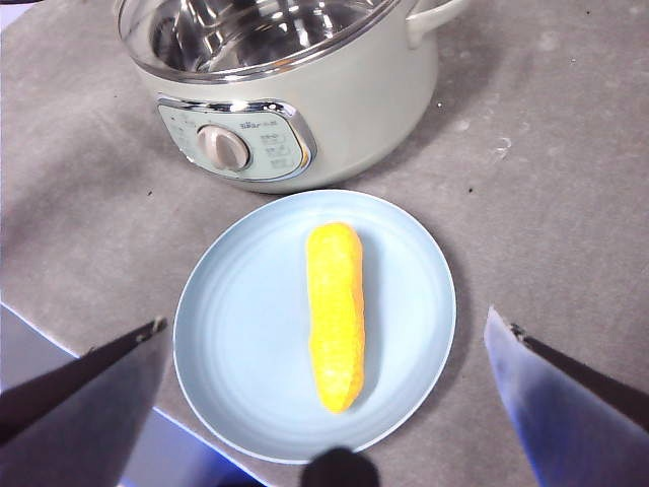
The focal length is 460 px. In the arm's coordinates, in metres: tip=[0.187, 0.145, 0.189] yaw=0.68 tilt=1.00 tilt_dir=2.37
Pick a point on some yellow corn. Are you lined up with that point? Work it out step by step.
Yellow corn: pixel (335, 249)
Going straight down, the gripper lands at: (386, 456)
Offset right in the picture ≈ -0.024 m
Offset up in the picture ≈ 0.125 m
Picture right, in the arm's axes = (cos(yaw), sin(yaw)) = (cos(0.68), sin(0.68)) = (0.778, 0.629)
Picture up, in the arm's axes = (-sin(yaw), cos(yaw)) = (-0.629, 0.778)
Move = offset right * picture right + offset up * picture up = -0.024 * (0.778, 0.629) + 0.125 * (-0.629, 0.778) = (-0.097, 0.082) m
New position = tip + move = (0.187, 0.145) + (-0.097, 0.082) = (0.090, 0.227) m
Distance to move = sqrt((-0.097)^2 + 0.082^2) = 0.127 m
Lined up (within 0.02 m)? 0.127 >= 0.02, so no
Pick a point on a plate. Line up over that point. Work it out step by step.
Plate: pixel (241, 317)
Going straight down, the gripper lands at: (386, 456)
Offset right in the picture ≈ -0.103 m
Offset up in the picture ≈ 0.099 m
Picture right, in the arm's axes = (cos(yaw), sin(yaw)) = (cos(0.68), sin(0.68)) = (0.778, 0.629)
Picture up, in the arm's axes = (-sin(yaw), cos(yaw)) = (-0.629, 0.778)
Move = offset right * picture right + offset up * picture up = -0.103 * (0.778, 0.629) + 0.099 * (-0.629, 0.778) = (-0.142, 0.012) m
New position = tip + move = (0.187, 0.145) + (-0.142, 0.012) = (0.045, 0.157) m
Distance to move = sqrt((-0.142)^2 + 0.012^2) = 0.143 m
Lined up to begin with (within 0.02 m)? 0.143 >= 0.02, so no
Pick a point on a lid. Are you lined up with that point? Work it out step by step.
Lid: pixel (195, 41)
Going straight down, the gripper lands at: (386, 456)
Offset right in the picture ≈ -0.147 m
Offset up in the picture ≈ 0.343 m
Picture right, in the arm's axes = (cos(yaw), sin(yaw)) = (cos(0.68), sin(0.68)) = (0.778, 0.629)
Picture up, in the arm's axes = (-sin(yaw), cos(yaw)) = (-0.629, 0.778)
Move = offset right * picture right + offset up * picture up = -0.147 * (0.778, 0.629) + 0.343 * (-0.629, 0.778) = (-0.330, 0.174) m
New position = tip + move = (0.187, 0.145) + (-0.330, 0.174) = (-0.143, 0.319) m
Distance to move = sqrt((-0.330)^2 + 0.174^2) = 0.373 m
Lined up (within 0.02 m)? 0.373 >= 0.02, so no
